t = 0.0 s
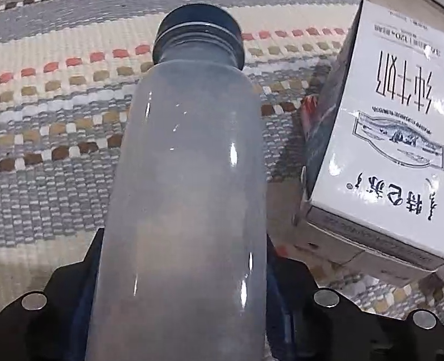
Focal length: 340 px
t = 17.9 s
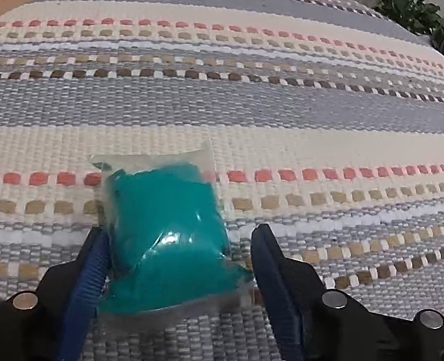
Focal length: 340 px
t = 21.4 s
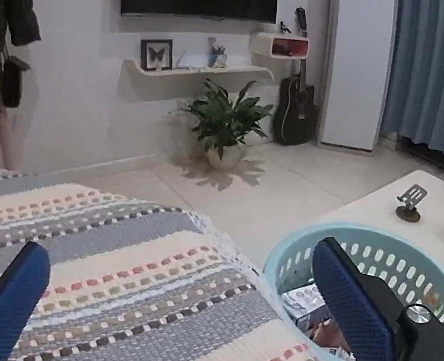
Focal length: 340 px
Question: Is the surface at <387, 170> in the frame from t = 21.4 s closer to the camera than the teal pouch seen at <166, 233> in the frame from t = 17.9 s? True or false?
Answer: false

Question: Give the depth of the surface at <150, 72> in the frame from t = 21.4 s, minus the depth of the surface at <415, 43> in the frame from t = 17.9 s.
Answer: 139.1 cm

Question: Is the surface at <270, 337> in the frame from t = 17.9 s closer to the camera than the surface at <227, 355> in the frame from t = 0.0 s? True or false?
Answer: false

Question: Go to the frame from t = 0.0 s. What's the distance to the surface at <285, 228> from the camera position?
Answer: 14.9 cm

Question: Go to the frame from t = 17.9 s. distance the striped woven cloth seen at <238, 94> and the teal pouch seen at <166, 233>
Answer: 11.2 cm

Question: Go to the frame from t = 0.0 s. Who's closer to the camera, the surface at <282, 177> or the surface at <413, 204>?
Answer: the surface at <413, 204>

